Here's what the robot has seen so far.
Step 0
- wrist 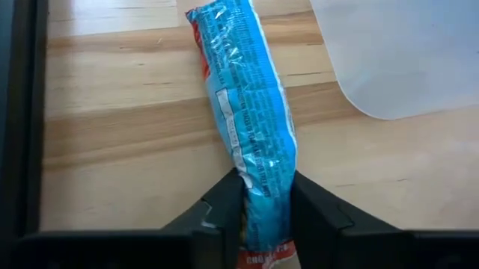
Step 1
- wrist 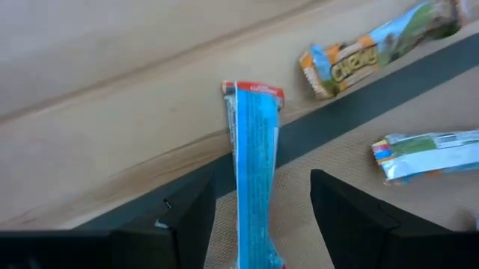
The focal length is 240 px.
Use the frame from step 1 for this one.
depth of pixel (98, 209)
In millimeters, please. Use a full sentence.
The scene depth at pixel (98, 209) is 152 millimetres.

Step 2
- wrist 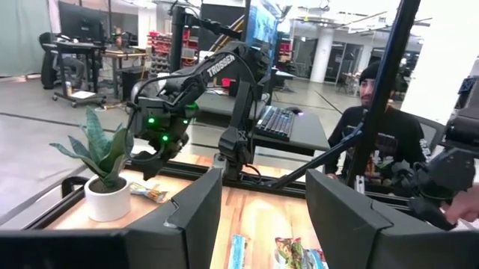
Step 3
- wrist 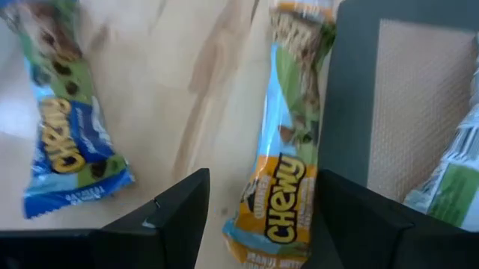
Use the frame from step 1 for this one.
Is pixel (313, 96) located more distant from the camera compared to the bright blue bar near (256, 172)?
Yes.

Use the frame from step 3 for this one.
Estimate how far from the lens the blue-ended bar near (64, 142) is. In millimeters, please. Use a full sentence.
The blue-ended bar near (64, 142) appears at a camera distance of 100 millimetres.

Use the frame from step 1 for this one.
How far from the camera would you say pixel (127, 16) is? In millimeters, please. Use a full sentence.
The estimated depth of pixel (127, 16) from the camera is 149 millimetres.

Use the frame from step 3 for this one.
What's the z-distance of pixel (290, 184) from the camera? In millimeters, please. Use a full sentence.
In camera coordinates, pixel (290, 184) has a depth of 96 millimetres.

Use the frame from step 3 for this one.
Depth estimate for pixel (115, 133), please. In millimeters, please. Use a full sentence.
Seen from the camera, pixel (115, 133) lies at a depth of 126 millimetres.

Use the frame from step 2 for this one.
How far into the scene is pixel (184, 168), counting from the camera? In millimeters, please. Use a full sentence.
In camera coordinates, pixel (184, 168) has a depth of 815 millimetres.

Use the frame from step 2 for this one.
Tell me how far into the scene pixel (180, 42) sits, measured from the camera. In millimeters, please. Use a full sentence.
Pixel (180, 42) sits 1063 millimetres from the camera.

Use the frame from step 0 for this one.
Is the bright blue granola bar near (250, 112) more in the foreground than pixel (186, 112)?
Yes.

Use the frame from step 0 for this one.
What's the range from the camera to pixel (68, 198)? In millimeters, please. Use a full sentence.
The z-distance from the camera to pixel (68, 198) is 98 millimetres.

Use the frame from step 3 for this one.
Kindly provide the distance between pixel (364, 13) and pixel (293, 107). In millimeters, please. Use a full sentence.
A straight line from pixel (364, 13) to pixel (293, 107) would be 89 millimetres long.

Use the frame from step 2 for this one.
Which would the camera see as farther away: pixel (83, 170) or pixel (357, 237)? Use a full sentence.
Depth comparison of pixel (83, 170) and pixel (357, 237): the farther is pixel (83, 170).

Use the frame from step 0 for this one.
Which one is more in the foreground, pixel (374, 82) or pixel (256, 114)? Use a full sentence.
Comparing pixel (374, 82) and pixel (256, 114), the smaller distance from the camera belongs to pixel (256, 114).

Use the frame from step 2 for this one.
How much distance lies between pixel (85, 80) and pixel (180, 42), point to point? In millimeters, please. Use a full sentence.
Pixel (85, 80) and pixel (180, 42) are 4051 millimetres apart.

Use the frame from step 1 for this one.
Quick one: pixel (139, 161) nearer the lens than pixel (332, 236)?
No.

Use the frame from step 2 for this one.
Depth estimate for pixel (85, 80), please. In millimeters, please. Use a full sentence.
The distance from the camera to pixel (85, 80) is 4222 millimetres.

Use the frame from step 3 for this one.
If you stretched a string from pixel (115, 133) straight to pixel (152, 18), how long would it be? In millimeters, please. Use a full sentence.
Pixel (152, 18) lies at a distance from pixel (115, 133) of about 73 millimetres.

